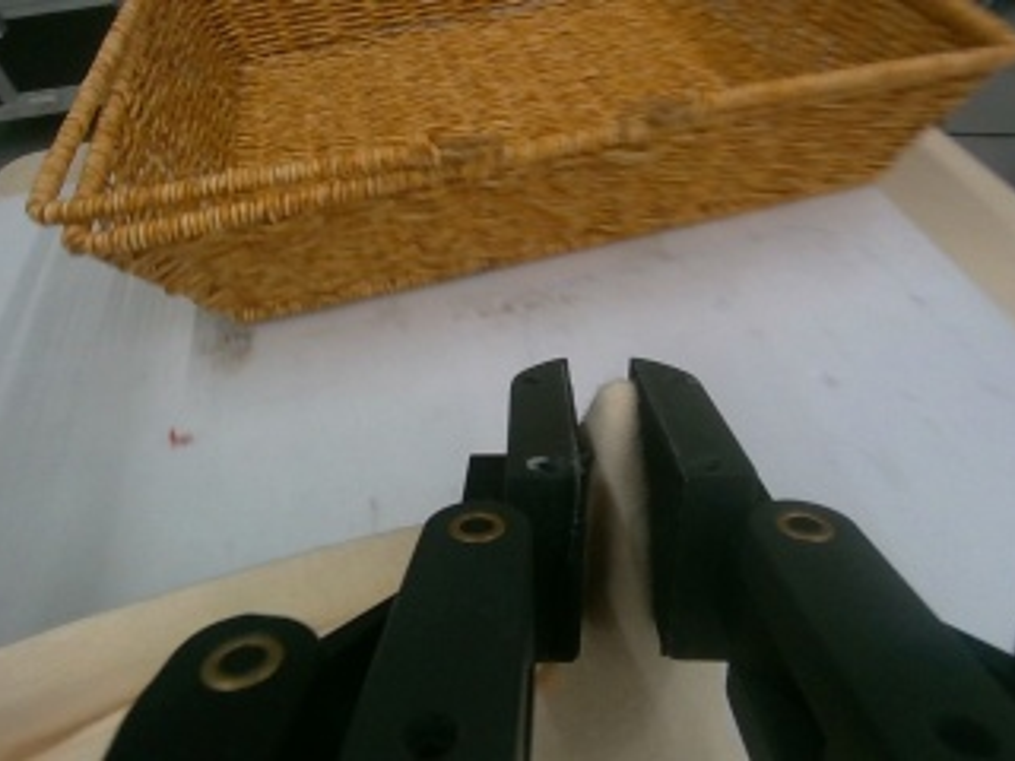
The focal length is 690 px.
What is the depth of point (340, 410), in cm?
28.9
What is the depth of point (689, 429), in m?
0.09
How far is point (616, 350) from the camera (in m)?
0.30
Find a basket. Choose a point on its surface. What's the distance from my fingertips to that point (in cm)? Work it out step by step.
Where the fingertips would meet: pixel (589, 419), depth ≈ 11.2 cm
Basket: pixel (287, 141), depth ≈ 42.5 cm
Forward = object depth - fingertip depth = 42.5 - 11.2 = 31.3 cm
Right of the fingertips ≈ -16.2 cm
Down from the fingertips ≈ -15.4 cm
Distance = √(forward² + right² + down²) = √(31.3² + (-16.2)² + (-15.4)²) = 38.5 cm
